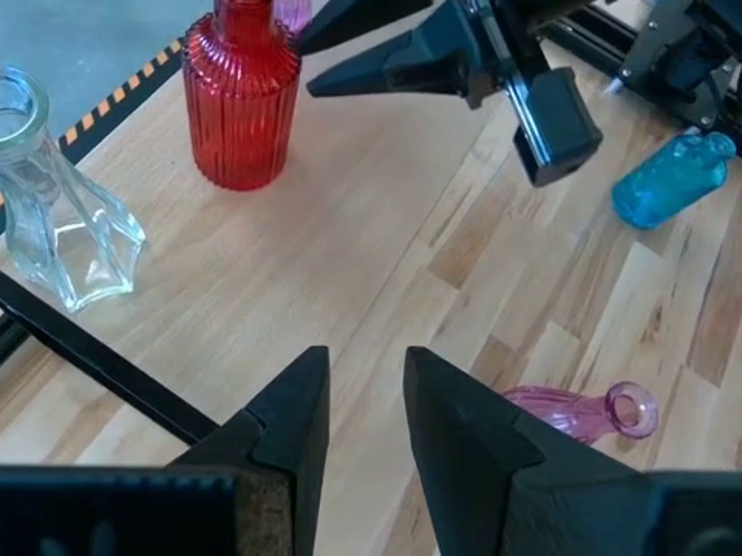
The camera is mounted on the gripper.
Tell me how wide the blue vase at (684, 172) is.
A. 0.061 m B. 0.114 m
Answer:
A.
